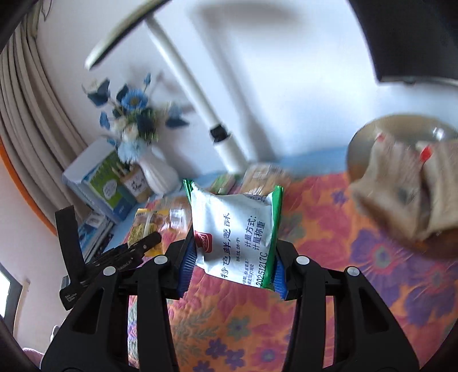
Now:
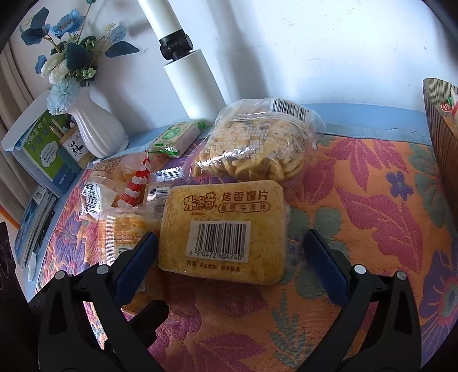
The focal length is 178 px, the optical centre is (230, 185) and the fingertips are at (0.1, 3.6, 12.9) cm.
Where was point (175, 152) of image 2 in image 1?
[223, 192]
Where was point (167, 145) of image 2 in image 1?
[219, 188]
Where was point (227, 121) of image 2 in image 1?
[250, 177]
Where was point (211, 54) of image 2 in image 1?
[237, 130]
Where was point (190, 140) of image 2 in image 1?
[231, 185]
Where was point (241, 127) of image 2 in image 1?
[256, 180]
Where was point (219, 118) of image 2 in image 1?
[246, 174]
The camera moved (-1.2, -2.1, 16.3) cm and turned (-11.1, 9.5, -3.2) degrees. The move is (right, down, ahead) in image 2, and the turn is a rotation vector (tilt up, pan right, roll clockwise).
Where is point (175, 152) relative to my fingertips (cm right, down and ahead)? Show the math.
Same point in image 1: (223, 192)
Lens distortion: too large to triangulate
Depth by eye ≈ 17.2 cm
Right of the camera ≈ -5.5 cm
Down from the camera ≈ -3.4 cm
From the fingertips = (right, down, depth) - fingertips = (-5.5, -3.4, 17.2) - (0.1, 3.6, 12.9) = (-5.6, -7.0, 4.3) cm
Between the fingers? no
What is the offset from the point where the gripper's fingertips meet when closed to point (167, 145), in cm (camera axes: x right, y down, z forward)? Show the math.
Same point in image 1: (219, 188)
Lens distortion: too large to triangulate
Depth by eye ≈ 17.2 cm
Right of the camera ≈ -6.5 cm
Down from the camera ≈ -4.1 cm
From the fingertips = (right, down, depth) - fingertips = (-6.5, -4.1, 17.2) - (0.1, 3.6, 12.9) = (-6.6, -7.7, 4.3) cm
Between the fingers? no
